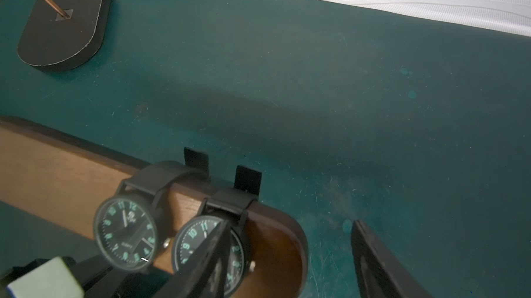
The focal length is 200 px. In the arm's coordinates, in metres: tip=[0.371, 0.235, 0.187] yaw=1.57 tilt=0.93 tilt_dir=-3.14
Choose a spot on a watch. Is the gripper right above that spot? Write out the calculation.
Watch: pixel (132, 218)
Going straight down, the gripper lands at: (289, 232)
Error right in the picture ~ -0.083 m
Error up in the picture ~ 0.006 m
Picture right, in the arm's axes = (cos(yaw), sin(yaw)) = (cos(1.57), sin(1.57)) = (0.001, 1.000)
Picture up, in the arm's axes = (-sin(yaw), cos(yaw)) = (-1.000, 0.001)
Move = error right * picture right + error up * picture up = -0.083 * (0.001, 1.000) + 0.006 * (-1.000, 0.001) = (-0.006, -0.083) m
Goal = tip + move = (0.371, 0.235) + (-0.006, -0.083) = (0.365, 0.152) m
Length of the move = sqrt((-0.006)**2 + (-0.083)**2) = 0.083 m
Lined up (within 0.02 m)? 0.083 >= 0.02, so no
